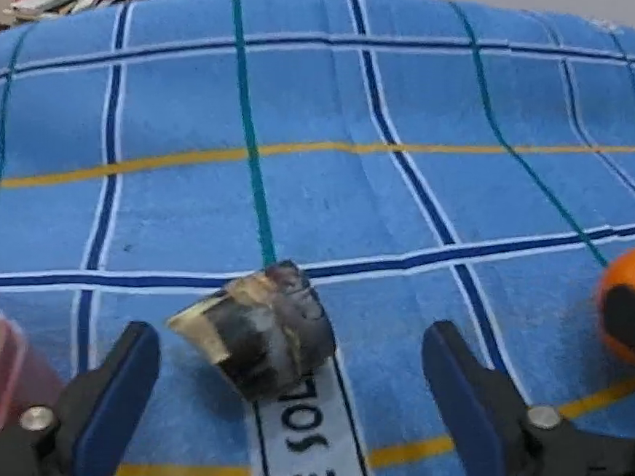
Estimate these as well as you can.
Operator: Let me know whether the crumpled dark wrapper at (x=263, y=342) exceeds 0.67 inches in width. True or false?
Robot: True.
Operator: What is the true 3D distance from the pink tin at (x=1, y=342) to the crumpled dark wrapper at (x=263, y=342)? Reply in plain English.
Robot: About 3.0 inches, straight-line.
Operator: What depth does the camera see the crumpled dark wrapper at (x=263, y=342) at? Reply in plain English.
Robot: Its depth is about 4.9 inches.
